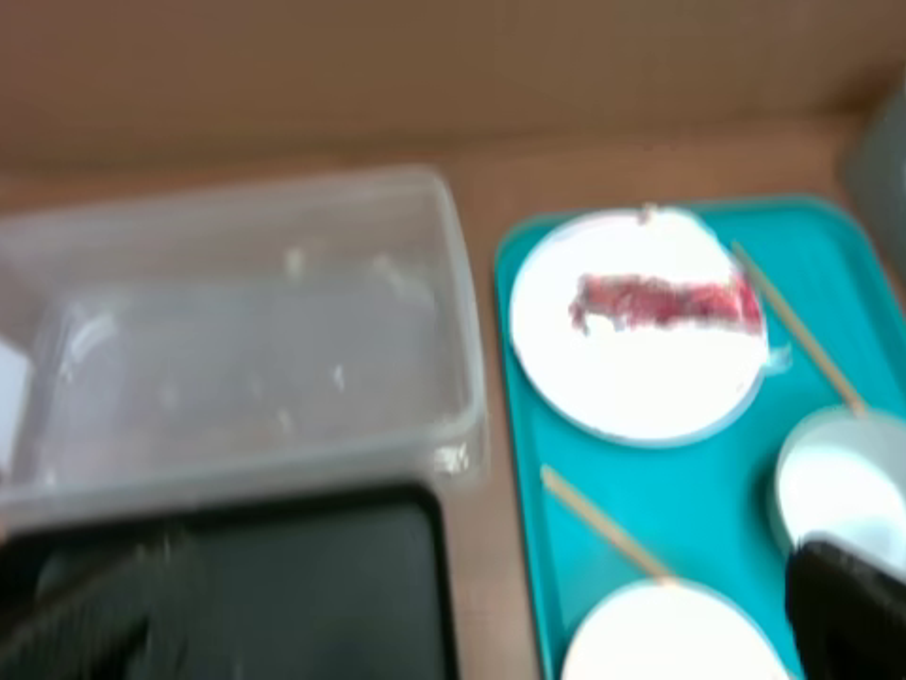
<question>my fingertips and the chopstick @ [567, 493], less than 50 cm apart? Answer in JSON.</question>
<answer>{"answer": true}</answer>
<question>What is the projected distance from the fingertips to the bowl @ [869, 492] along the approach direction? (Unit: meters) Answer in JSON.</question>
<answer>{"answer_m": 0.252}</answer>
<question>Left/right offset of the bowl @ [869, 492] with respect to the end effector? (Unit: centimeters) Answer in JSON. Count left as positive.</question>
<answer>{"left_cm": -25.0}</answer>
